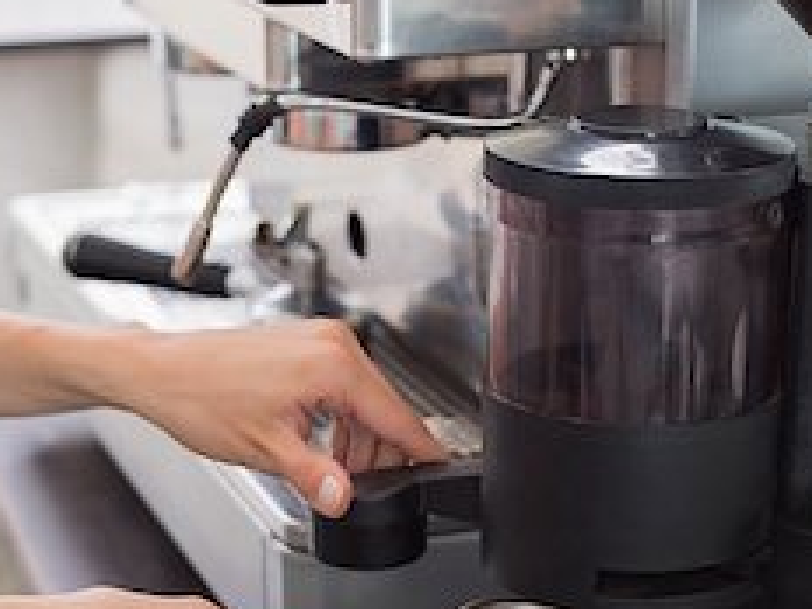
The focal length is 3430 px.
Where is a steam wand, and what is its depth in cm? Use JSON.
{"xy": [337, 103], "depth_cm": 174.5}
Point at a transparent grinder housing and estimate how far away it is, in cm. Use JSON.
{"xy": [631, 351], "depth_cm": 150.4}
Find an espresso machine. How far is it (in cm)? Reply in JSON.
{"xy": [383, 68], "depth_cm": 179.9}
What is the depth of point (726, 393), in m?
1.52
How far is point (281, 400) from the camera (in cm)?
173.2
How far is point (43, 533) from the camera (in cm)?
206.9
